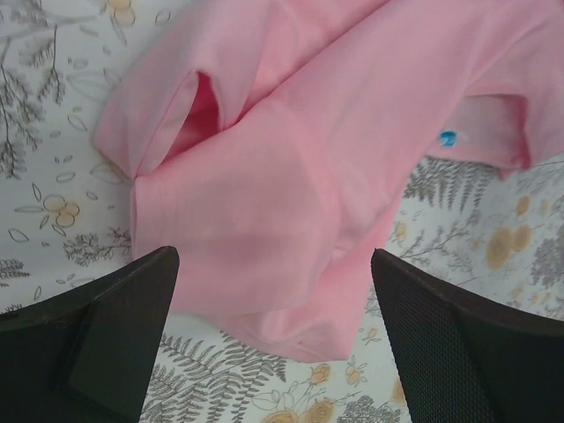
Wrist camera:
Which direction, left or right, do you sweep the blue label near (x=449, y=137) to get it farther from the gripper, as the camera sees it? right
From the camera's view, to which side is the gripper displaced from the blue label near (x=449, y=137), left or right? left
